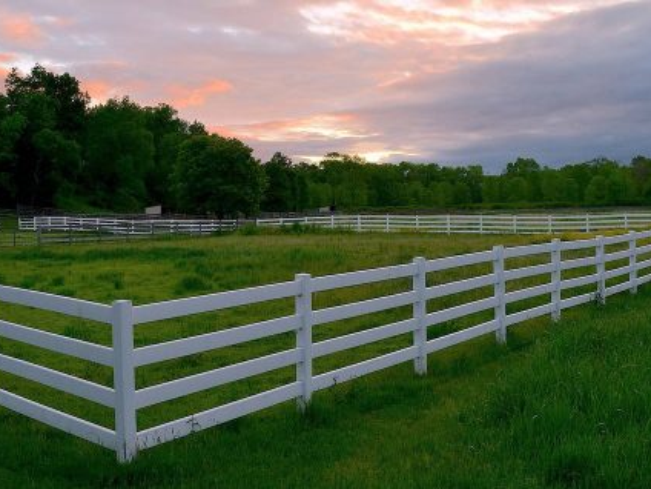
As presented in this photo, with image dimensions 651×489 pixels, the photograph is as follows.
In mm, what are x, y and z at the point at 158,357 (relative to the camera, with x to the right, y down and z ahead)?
(-1221, 828, 5620)

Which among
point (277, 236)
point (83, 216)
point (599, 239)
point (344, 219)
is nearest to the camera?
point (599, 239)

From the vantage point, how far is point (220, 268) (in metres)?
20.2

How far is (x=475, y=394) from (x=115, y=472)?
355 cm

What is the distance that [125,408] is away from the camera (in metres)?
5.36

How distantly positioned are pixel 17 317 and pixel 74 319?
40.6 inches

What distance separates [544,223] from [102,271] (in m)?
26.4

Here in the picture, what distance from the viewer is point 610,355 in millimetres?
8028

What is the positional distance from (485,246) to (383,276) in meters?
18.2

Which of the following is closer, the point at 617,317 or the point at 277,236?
the point at 617,317

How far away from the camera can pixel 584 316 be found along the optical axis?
40.0ft

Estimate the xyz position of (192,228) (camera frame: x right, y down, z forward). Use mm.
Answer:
(-8962, -1086, 51824)

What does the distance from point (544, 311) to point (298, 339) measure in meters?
5.69

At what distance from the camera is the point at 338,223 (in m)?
49.6

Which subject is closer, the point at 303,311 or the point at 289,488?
the point at 289,488

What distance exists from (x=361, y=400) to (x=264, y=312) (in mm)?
6084

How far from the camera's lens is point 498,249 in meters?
10.2

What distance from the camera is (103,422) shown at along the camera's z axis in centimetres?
687

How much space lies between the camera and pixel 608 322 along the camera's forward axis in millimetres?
10593

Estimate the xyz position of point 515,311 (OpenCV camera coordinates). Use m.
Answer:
(3.04, 1.07, 12.62)

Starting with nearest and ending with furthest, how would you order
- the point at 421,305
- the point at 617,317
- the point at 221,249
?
the point at 421,305
the point at 617,317
the point at 221,249

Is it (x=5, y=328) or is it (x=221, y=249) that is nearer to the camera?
(x=5, y=328)

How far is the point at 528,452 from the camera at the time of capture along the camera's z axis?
549 centimetres
